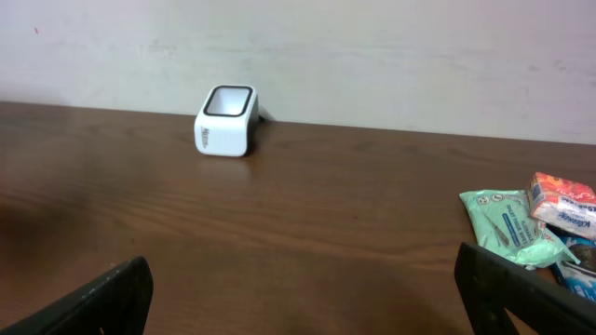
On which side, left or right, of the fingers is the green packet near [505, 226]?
right
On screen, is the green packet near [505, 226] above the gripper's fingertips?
yes
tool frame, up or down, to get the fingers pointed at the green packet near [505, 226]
down
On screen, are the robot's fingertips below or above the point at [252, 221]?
below
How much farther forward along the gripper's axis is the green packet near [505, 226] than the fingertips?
approx. 196 mm
